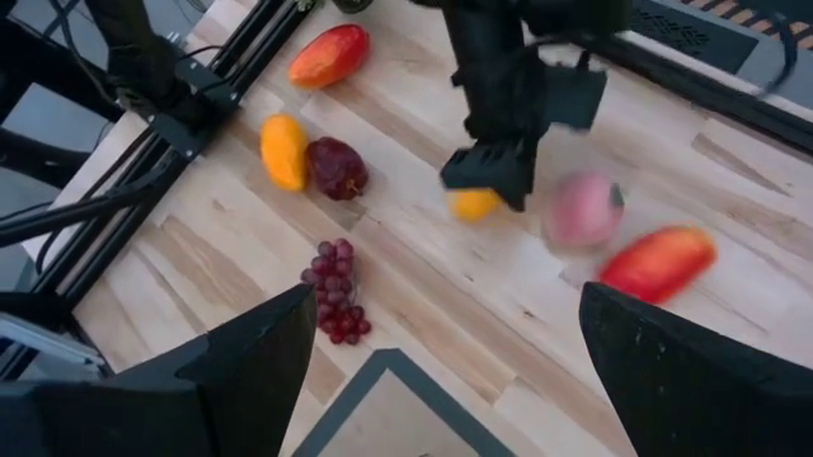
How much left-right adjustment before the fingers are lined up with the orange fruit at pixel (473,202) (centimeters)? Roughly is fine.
Right 6 centimeters.
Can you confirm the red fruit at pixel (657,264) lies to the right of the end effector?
Yes.
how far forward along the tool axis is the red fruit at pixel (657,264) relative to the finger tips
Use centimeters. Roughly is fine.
24 centimeters.
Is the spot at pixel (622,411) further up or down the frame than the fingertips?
Down.
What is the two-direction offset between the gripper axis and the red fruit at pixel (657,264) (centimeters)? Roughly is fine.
Right 21 centimeters, down 10 centimeters.
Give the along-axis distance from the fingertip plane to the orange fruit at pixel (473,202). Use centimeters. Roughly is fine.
34 centimeters.
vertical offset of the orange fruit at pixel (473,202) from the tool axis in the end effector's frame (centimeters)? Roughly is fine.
Down 8 centimeters.
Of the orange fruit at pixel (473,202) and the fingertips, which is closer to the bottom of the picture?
The fingertips.
